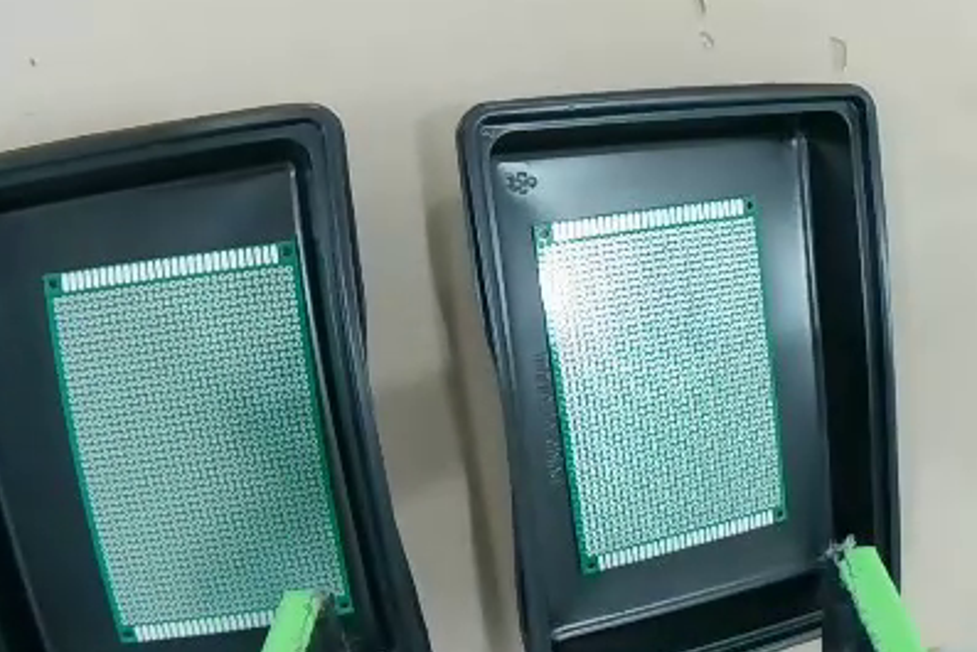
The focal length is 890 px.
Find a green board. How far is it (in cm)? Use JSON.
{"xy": [658, 377], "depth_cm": 30.1}
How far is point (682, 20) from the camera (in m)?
0.292
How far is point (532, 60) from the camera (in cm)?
27.7
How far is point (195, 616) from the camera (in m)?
0.255
